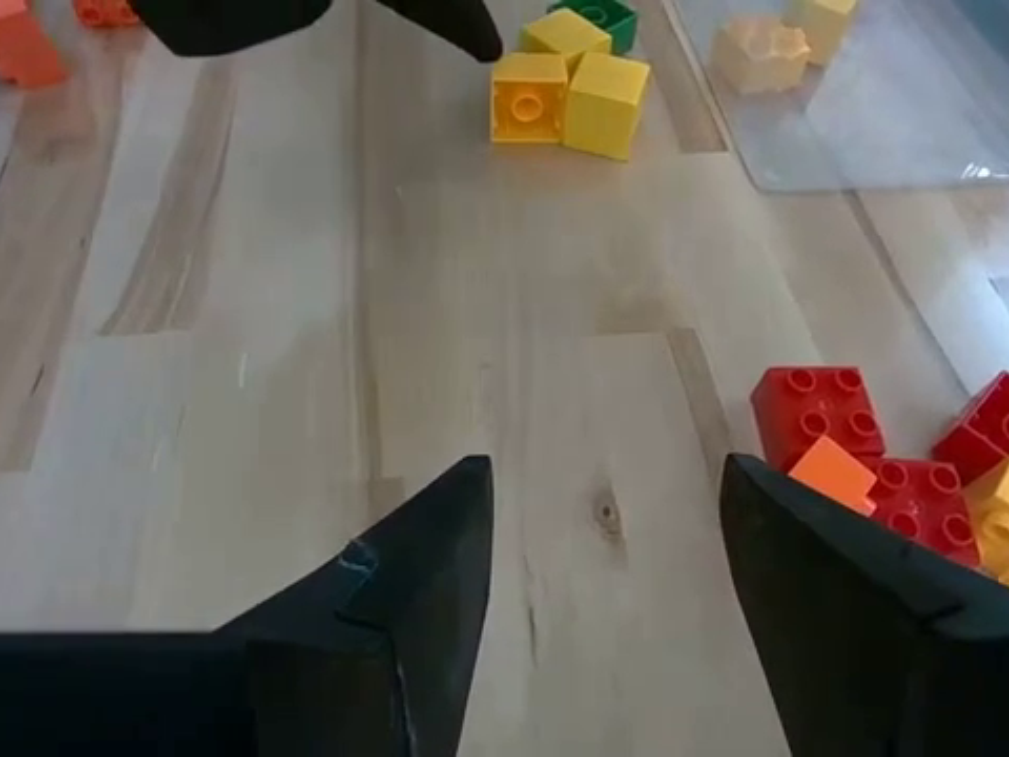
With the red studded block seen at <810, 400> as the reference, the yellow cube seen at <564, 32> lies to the left in the picture.
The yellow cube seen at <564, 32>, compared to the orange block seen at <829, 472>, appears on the left side in the image.
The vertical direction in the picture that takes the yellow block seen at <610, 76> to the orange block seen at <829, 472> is down.
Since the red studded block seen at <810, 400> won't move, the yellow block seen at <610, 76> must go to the right in the image to meet it.
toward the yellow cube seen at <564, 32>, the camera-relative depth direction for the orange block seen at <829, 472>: farther
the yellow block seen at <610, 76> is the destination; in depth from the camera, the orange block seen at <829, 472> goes farther
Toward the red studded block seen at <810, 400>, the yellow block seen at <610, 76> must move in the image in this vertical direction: down.
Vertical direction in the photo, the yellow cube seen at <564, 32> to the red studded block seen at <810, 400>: down.
